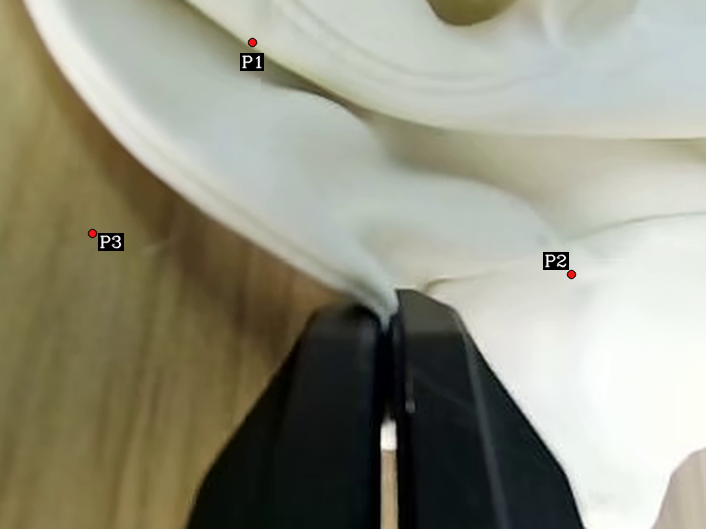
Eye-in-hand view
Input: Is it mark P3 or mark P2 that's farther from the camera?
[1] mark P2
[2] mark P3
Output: [1] mark P2
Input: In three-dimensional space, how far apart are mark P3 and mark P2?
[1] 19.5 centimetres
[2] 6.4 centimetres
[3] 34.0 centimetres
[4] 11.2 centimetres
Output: [4] 11.2 centimetres
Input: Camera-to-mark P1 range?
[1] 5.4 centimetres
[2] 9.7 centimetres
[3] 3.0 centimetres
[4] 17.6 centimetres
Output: [2] 9.7 centimetres
